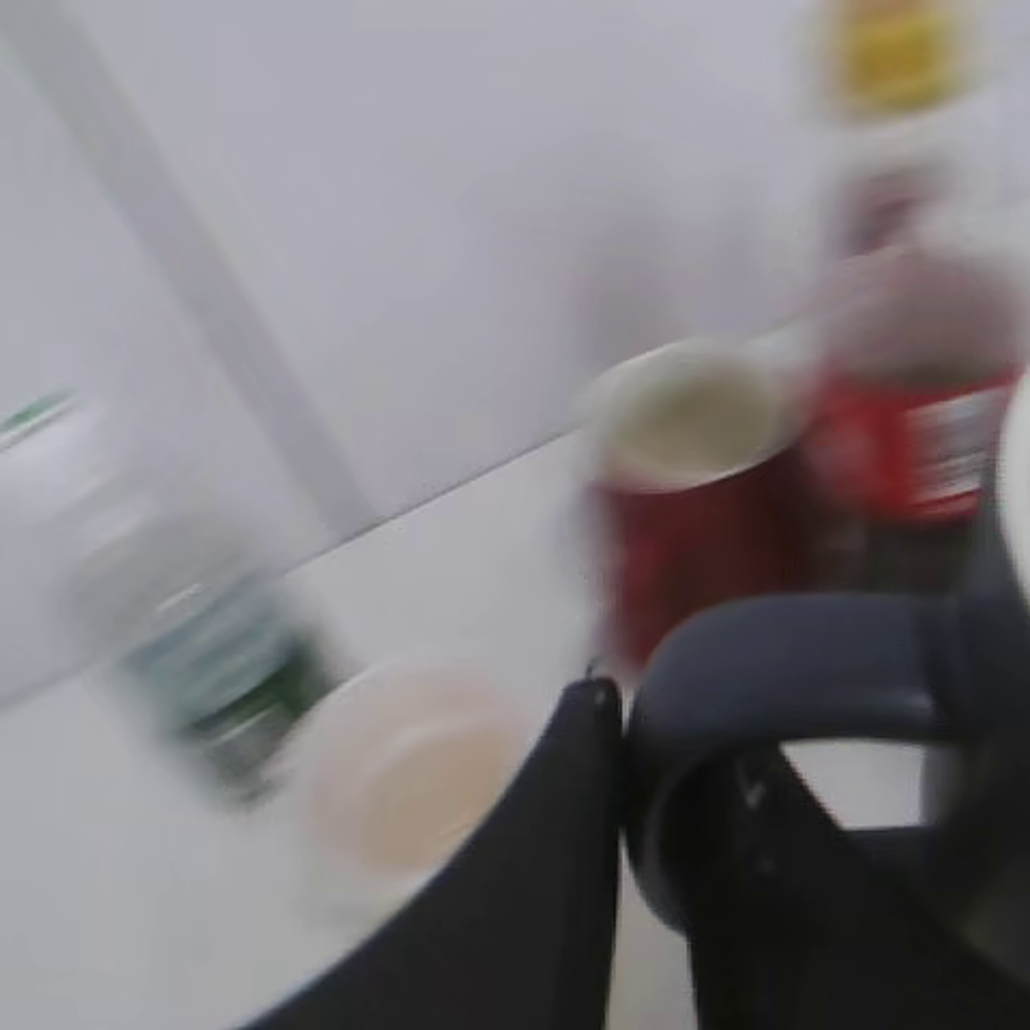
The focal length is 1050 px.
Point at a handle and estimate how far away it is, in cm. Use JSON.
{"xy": [816, 666], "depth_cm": 9.1}
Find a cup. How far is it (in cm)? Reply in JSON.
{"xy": [707, 516], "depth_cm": 34.6}
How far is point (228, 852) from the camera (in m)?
0.369
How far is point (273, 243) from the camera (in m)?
0.393
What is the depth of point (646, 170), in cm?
44.8
